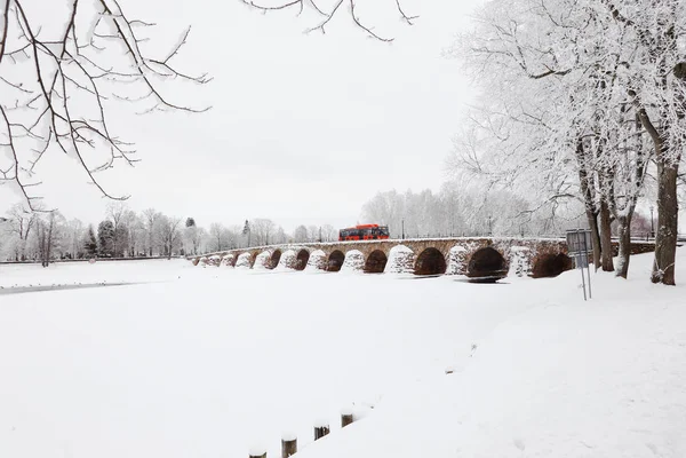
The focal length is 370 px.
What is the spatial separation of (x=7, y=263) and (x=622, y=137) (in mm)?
64245

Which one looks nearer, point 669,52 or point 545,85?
point 669,52

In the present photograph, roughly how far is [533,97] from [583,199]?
4.30 meters

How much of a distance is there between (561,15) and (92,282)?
41.8 metres

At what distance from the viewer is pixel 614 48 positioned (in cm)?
739

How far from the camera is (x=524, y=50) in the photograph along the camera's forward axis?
10.1 m

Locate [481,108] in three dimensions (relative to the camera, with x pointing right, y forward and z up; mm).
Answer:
(5034, 13531, 4371)

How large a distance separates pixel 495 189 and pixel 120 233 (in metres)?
72.3

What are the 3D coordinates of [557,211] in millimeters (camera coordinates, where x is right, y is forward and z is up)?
(10989, 19141, 908)

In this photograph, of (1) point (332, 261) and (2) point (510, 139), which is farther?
(1) point (332, 261)

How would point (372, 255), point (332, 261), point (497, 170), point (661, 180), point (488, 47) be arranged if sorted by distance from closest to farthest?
point (661, 180) < point (488, 47) < point (497, 170) < point (372, 255) < point (332, 261)

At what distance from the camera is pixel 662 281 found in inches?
368

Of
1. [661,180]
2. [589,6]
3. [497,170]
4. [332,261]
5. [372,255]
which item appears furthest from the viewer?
[332,261]

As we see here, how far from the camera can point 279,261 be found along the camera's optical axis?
41625 mm

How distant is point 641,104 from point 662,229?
129 inches

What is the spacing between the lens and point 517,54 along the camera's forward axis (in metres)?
9.94

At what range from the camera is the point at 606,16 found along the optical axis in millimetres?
7688

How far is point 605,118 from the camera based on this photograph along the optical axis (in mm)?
7789

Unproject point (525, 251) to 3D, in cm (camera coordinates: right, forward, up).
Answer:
(1252, 2564, -153)

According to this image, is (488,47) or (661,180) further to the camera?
(488,47)

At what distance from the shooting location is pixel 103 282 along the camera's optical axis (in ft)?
118

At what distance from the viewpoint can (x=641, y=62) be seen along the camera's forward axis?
320 inches

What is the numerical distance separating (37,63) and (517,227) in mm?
20371
